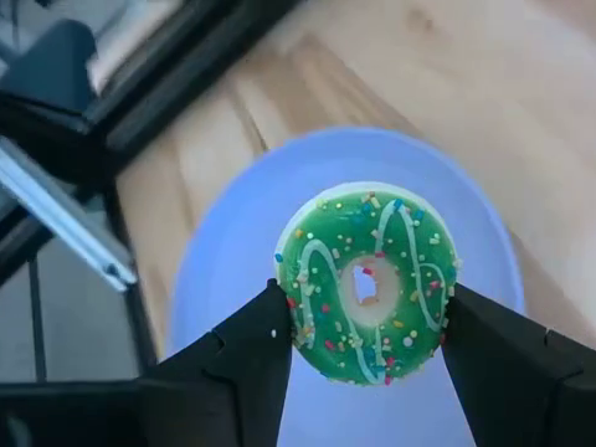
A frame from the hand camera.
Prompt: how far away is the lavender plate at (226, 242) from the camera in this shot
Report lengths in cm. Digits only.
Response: 25.3

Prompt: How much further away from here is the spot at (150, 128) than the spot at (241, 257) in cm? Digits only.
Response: 10.8

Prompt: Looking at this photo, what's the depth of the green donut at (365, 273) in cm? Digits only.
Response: 9.4

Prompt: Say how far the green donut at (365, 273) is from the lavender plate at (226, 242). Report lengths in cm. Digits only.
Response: 17.0

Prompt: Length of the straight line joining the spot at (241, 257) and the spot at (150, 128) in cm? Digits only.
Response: 17.6

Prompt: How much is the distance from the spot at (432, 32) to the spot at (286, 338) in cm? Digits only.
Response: 22.3

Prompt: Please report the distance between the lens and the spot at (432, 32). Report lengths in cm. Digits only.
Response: 24.0

